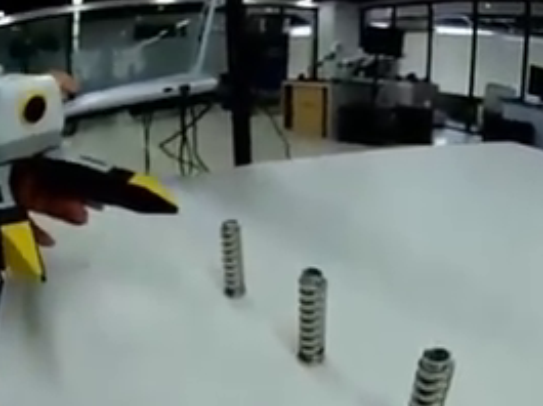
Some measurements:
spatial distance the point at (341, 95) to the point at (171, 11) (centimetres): 244
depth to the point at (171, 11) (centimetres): 516
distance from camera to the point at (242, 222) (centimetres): 50
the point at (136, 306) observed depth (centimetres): 32
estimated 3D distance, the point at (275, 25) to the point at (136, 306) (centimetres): 587
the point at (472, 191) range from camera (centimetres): 61
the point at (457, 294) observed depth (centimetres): 32
